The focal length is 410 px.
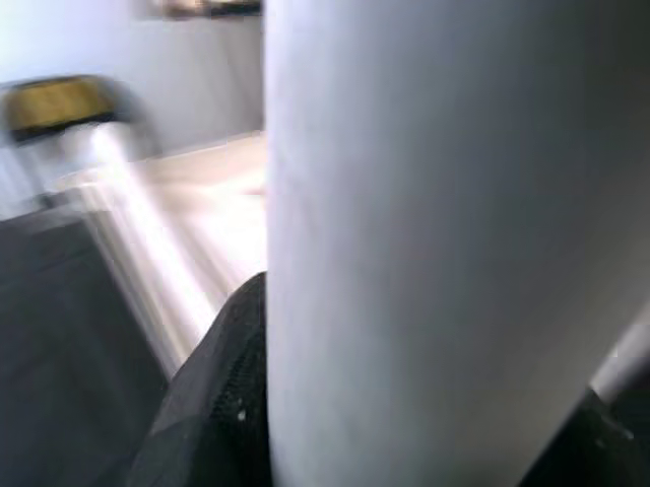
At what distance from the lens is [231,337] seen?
6.6 cm

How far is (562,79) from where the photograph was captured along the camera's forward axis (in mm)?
41

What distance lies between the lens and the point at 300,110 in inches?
1.96

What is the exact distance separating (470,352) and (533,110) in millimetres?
30

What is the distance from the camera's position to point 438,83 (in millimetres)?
43

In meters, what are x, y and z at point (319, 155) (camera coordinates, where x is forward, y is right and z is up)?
(0.050, -0.001, 0.010)

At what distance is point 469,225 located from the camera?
47 millimetres

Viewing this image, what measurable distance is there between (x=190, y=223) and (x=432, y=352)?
11.51 inches

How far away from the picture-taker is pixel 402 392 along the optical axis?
0.06 meters

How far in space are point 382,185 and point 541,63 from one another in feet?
0.07

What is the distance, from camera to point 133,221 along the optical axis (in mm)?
334

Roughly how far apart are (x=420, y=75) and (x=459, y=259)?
0.02 meters

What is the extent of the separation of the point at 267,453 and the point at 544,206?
2.04 inches

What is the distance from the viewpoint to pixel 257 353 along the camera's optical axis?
6.2cm

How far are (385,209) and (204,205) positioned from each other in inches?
12.23

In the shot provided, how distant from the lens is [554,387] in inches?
2.26

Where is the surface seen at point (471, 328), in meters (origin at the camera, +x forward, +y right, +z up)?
(0.051, 0.018, -0.011)

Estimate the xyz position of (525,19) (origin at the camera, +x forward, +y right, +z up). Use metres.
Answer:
(0.039, 0.019, 0.021)
